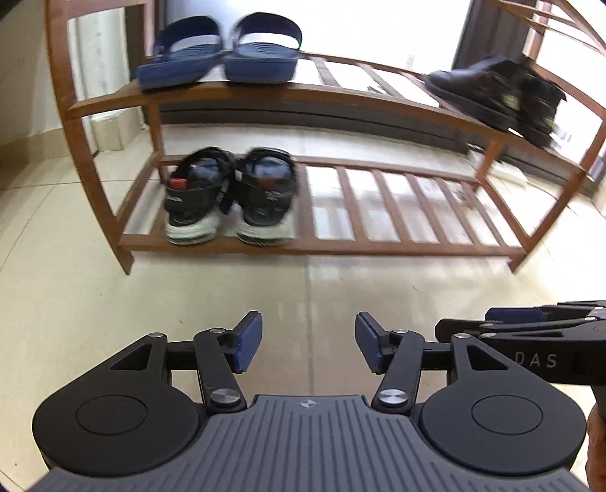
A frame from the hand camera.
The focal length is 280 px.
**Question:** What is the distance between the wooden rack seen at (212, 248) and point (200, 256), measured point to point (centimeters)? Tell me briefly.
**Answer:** About 6.4 centimetres apart.

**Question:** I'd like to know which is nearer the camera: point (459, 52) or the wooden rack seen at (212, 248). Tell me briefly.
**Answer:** The wooden rack seen at (212, 248).

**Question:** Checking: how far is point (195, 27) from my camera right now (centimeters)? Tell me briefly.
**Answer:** It's about 22.2 centimetres away.

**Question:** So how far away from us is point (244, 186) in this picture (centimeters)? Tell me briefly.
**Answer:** Approximately 31.5 centimetres.

